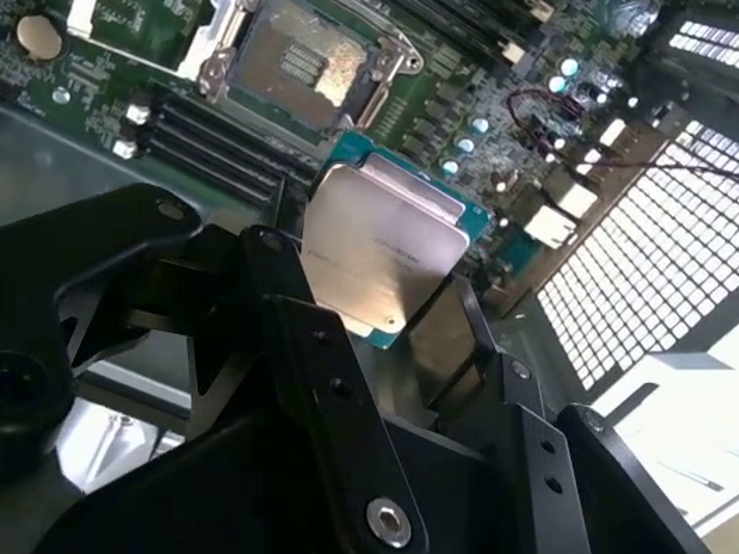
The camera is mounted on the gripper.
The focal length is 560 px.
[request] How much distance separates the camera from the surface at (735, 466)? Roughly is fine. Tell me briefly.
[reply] Somewhere near 481 millimeters.
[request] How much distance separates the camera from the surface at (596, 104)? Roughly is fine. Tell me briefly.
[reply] Somewhere near 282 millimeters.
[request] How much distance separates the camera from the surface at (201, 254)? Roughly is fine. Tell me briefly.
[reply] Somewhere near 103 millimeters.
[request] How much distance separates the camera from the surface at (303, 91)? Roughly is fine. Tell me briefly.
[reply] Somewhere near 274 millimeters.
